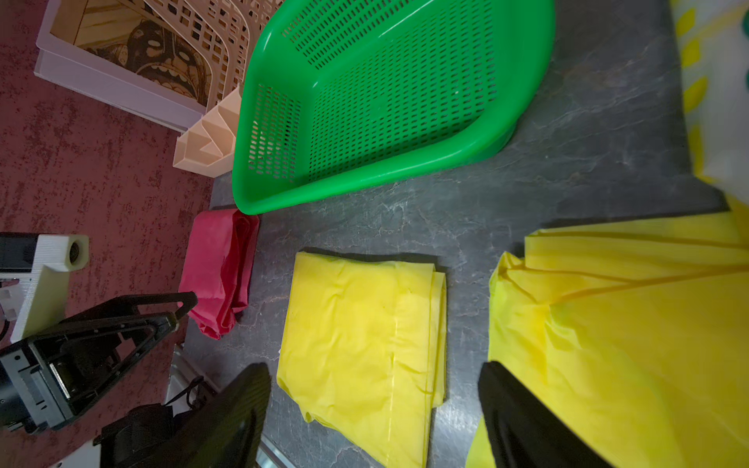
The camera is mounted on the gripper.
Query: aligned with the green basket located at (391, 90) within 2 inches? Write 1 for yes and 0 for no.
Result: 0
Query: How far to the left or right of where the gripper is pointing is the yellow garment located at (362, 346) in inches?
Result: 0.4 left
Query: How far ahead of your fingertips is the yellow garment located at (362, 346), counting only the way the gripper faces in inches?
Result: 5.7
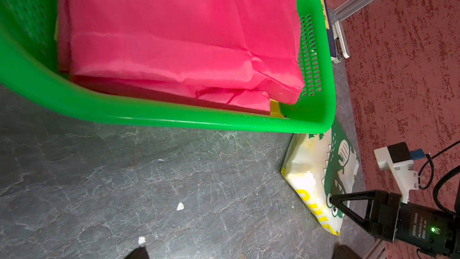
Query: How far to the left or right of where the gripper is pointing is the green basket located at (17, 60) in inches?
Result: 4.1 left
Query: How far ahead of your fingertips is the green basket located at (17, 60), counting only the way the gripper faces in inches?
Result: 1.4
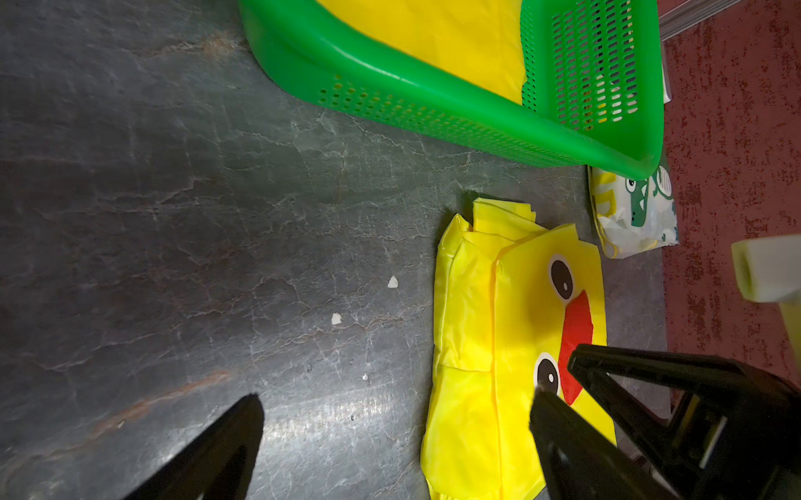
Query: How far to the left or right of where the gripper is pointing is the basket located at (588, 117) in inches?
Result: 8.0 right
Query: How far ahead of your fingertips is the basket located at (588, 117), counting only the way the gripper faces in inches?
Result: 10.4
